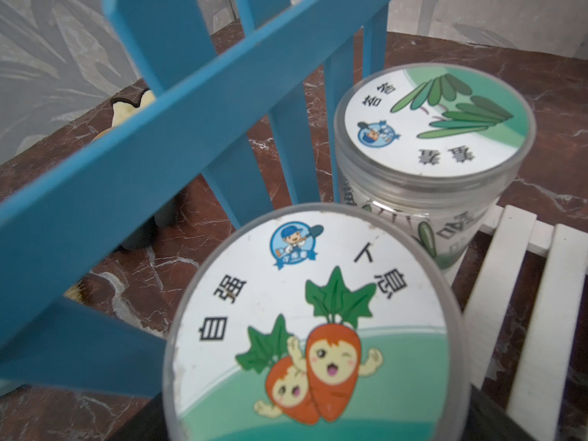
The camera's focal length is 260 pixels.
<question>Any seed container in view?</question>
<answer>Yes.</answer>
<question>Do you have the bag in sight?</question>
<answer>No.</answer>
